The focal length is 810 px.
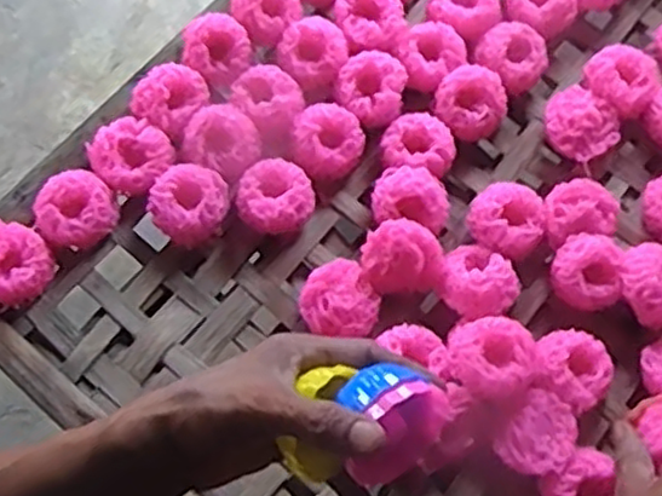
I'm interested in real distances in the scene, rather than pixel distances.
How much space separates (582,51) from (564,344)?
24.4cm

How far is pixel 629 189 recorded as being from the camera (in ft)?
1.97

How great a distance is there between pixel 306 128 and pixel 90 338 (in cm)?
20.8

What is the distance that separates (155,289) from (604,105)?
348 mm

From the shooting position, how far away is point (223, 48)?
591mm

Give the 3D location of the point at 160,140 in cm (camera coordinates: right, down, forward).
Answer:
(-11.9, -7.5, 56.3)

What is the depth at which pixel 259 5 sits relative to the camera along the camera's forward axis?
59.8 cm

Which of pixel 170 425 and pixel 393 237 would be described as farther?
pixel 393 237

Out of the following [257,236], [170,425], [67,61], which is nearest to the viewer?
[170,425]

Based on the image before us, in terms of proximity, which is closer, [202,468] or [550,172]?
[202,468]

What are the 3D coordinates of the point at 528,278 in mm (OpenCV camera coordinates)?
(139, 22, 570)

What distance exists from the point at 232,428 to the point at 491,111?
1.034 ft

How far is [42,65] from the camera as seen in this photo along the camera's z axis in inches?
64.50

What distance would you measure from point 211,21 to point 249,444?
0.32 metres

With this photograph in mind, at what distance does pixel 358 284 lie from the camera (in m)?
0.54

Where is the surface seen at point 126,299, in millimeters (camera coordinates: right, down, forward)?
(-139, 35, 547)

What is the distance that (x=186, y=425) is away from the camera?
0.40m

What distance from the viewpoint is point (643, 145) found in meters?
0.60

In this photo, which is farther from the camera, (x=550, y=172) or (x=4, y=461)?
(x=550, y=172)

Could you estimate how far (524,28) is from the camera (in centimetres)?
60.8

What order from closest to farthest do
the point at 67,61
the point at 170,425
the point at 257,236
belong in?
the point at 170,425 < the point at 257,236 < the point at 67,61

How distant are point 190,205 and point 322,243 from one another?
98 millimetres

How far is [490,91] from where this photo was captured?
58.9 centimetres
